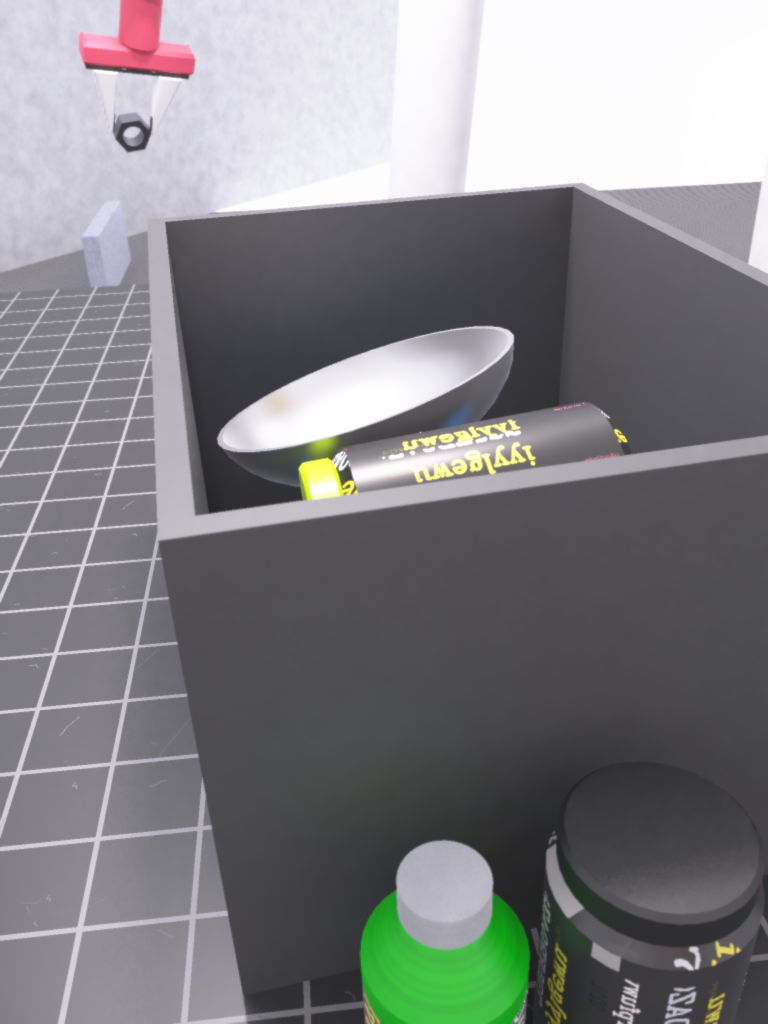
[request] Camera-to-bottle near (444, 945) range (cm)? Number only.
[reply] 28
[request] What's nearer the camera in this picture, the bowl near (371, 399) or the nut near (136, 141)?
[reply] bowl
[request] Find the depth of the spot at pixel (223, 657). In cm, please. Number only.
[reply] 29
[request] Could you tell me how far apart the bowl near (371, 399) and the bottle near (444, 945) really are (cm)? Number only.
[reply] 35
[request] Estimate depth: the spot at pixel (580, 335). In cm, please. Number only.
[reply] 67
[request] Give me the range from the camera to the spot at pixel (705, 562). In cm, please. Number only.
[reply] 32
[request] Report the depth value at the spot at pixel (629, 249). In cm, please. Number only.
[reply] 58
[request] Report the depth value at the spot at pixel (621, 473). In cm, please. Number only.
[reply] 29
